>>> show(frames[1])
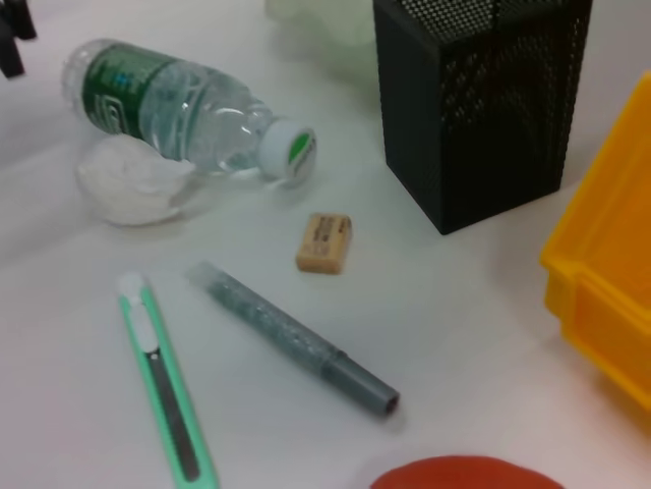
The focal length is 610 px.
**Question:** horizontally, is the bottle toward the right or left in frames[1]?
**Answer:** left

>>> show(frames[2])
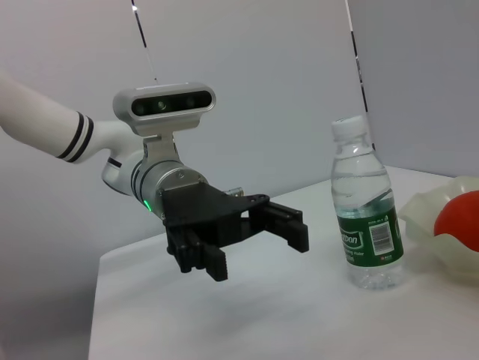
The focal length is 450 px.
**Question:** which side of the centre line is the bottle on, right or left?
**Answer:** right

